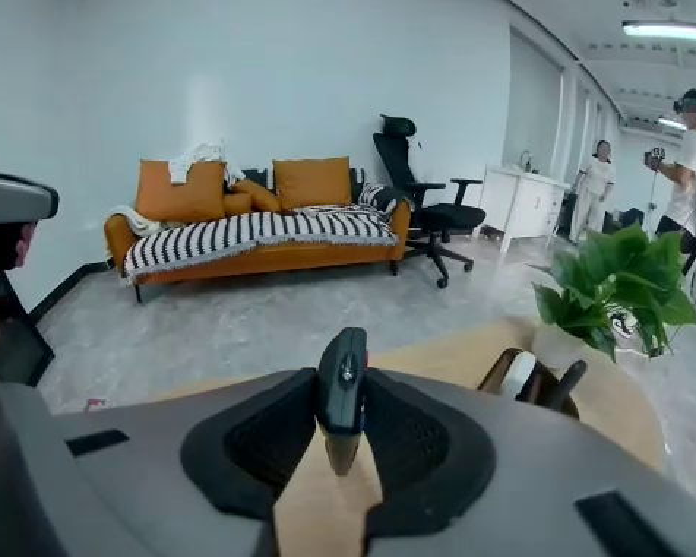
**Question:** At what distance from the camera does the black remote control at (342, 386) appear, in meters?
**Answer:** 0.097 meters.

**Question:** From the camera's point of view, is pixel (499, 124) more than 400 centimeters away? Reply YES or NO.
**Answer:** NO.

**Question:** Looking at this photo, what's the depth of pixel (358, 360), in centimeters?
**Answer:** 10.5 centimeters.

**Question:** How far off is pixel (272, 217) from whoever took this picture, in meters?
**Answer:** 1.220 meters.

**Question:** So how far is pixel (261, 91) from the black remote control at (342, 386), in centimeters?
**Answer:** 174.8 centimeters.

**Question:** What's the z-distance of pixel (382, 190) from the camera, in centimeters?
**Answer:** 131.0 centimeters.

